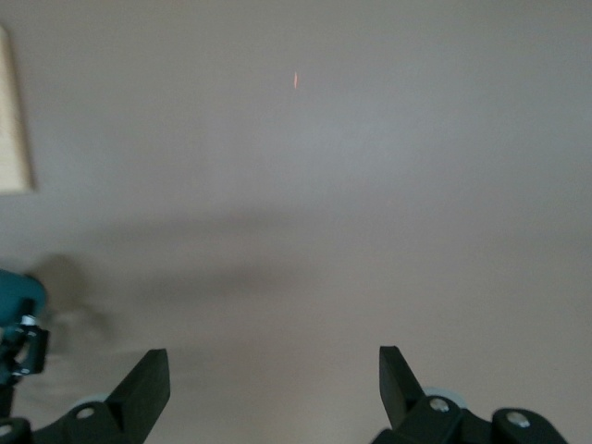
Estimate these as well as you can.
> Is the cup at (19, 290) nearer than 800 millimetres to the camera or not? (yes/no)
Yes
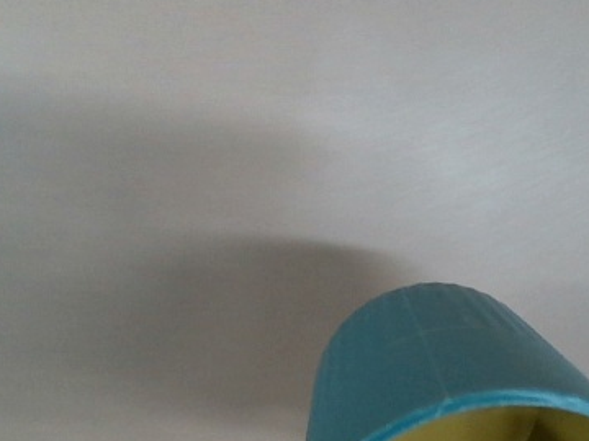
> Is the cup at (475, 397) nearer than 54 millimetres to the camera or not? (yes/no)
No
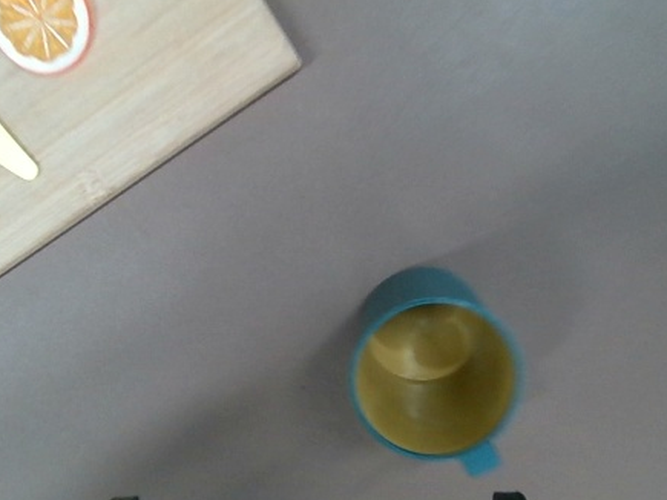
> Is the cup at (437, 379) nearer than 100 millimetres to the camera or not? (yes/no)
No
